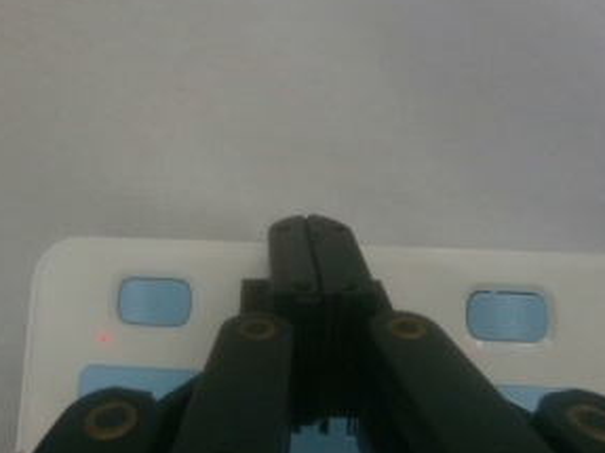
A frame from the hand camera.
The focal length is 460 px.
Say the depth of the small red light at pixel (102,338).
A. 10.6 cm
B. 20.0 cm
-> A
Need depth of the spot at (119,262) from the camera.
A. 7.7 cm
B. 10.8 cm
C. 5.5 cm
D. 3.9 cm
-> B
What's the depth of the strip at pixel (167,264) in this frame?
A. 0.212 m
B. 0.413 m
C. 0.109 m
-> C
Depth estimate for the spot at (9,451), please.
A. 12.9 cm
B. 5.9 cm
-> A
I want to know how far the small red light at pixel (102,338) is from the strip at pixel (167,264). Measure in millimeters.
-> 23 mm.
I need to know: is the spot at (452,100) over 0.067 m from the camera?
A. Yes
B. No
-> A
